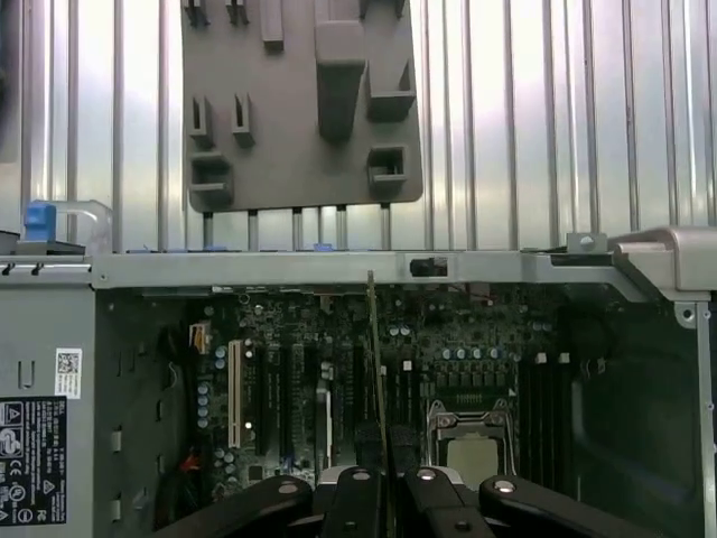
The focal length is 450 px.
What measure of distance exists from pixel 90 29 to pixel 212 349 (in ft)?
1.012

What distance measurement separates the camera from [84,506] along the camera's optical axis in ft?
0.735

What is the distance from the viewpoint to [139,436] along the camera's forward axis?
280 millimetres

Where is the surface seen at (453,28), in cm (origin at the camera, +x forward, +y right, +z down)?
(41.5, 9.1, -23.3)

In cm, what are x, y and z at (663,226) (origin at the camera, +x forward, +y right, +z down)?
(25.4, 17.8, -2.8)

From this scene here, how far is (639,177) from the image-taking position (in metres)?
0.416

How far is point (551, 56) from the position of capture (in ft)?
1.373

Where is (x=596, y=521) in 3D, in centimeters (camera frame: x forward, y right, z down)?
(9.1, 5.0, 5.1)

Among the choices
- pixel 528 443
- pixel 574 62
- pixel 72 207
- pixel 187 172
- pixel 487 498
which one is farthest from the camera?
pixel 574 62

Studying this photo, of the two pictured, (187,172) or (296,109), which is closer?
(187,172)

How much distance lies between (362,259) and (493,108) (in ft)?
0.873

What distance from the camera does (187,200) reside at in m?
0.394

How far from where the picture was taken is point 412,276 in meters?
0.233

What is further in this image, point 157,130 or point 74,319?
point 157,130

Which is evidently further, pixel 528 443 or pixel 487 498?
pixel 528 443

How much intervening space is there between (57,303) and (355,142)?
0.267 metres

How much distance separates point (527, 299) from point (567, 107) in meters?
0.189

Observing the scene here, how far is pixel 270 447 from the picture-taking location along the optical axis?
372 mm

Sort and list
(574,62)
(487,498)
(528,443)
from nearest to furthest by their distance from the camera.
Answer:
1. (487,498)
2. (528,443)
3. (574,62)

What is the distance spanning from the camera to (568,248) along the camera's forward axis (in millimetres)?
255

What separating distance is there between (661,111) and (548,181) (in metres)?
0.133

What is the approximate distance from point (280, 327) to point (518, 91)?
0.309 metres

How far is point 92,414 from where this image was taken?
226 millimetres
